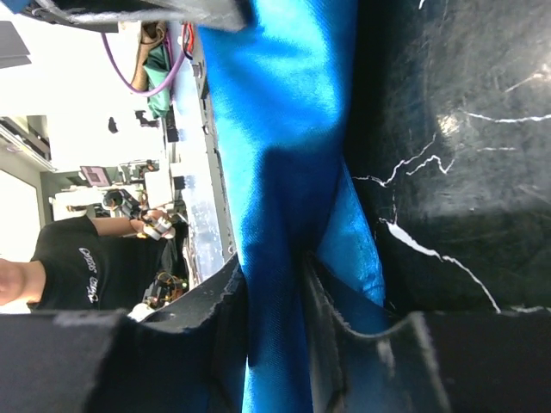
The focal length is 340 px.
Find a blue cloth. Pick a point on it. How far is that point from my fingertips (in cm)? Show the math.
Where the fingertips would meet: pixel (274, 254), depth ≈ 14.9 cm
Blue cloth: pixel (280, 73), depth ≈ 9.6 cm
Forward = object depth - fingertip depth = 9.6 - 14.9 = -5.3 cm
Right of the fingertips ≈ 0.2 cm
Down from the fingertips ≈ -5.8 cm
Straight-line distance = √(forward² + right² + down²) = √((-5.3)² + 0.2² + (-5.8)²) = 7.9 cm
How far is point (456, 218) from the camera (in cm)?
7.4
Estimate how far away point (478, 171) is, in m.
0.07
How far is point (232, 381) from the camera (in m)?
0.08
